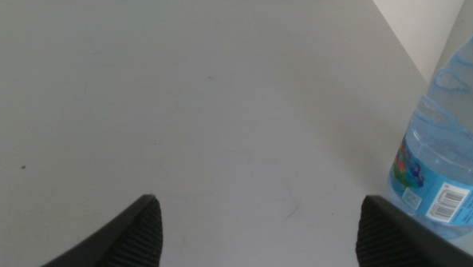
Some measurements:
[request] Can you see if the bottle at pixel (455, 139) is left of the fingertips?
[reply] no
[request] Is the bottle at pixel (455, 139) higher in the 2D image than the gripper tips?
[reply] yes
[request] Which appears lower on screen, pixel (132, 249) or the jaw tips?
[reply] pixel (132, 249)
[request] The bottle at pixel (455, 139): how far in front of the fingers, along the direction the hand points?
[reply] about 8.0 cm
